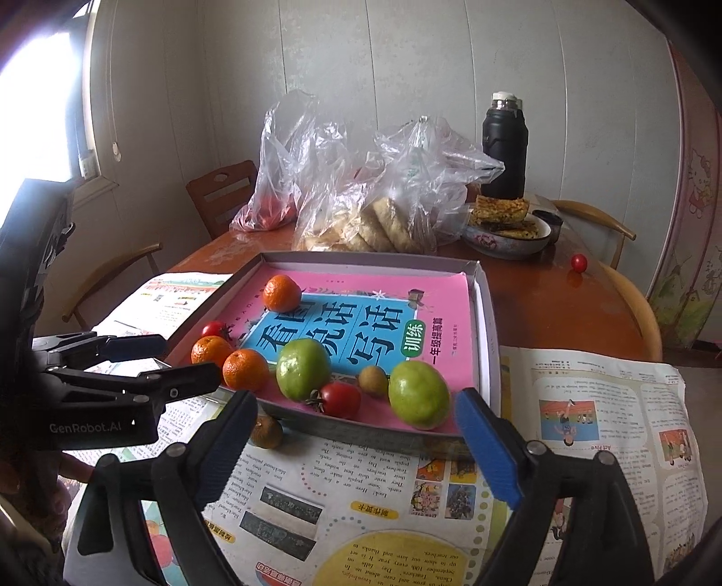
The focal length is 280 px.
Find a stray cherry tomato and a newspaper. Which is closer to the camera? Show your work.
Stray cherry tomato: pixel (337, 399), depth ≈ 18.2 cm
Newspaper: pixel (312, 511), depth ≈ 14.6 cm
Compare the depths: 14.6 < 18.2
Answer: newspaper
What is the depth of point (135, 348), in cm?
16.1
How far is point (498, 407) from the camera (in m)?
0.16
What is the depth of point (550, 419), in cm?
17.8
